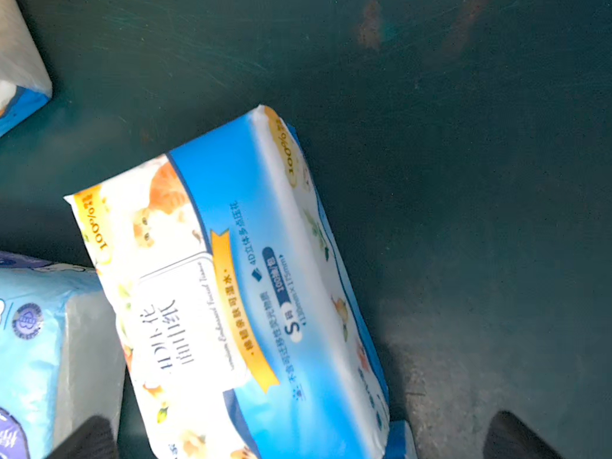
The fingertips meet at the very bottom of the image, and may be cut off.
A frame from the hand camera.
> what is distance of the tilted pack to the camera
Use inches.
5.6 inches
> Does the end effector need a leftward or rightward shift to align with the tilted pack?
left
